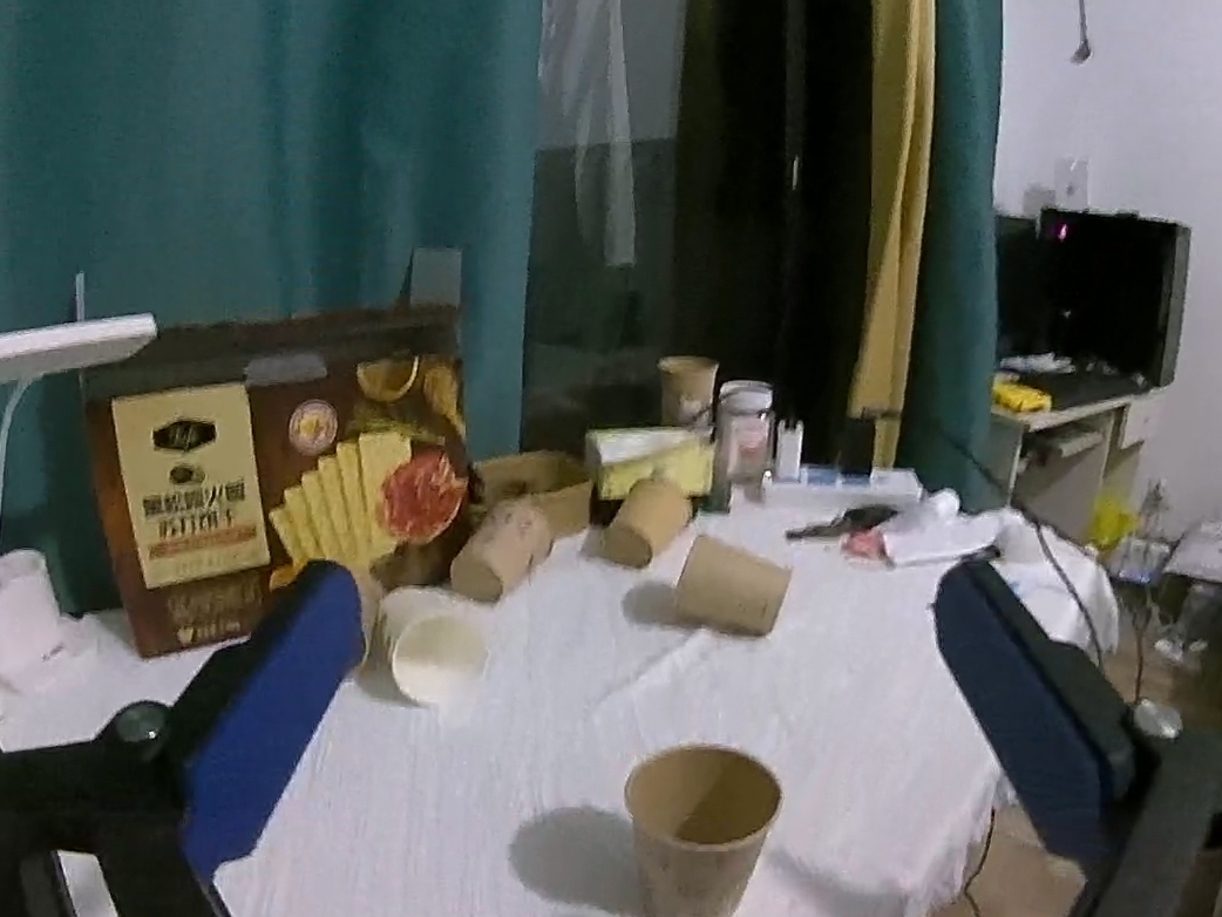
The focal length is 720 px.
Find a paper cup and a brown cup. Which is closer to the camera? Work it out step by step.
Paper cup: pixel (701, 808), depth ≈ 32.4 cm
Brown cup: pixel (656, 511), depth ≈ 69.0 cm
Comparison: 32.4 < 69.0
Closer to the camera: paper cup
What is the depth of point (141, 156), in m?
0.478
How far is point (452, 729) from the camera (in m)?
0.434
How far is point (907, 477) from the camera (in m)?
0.837
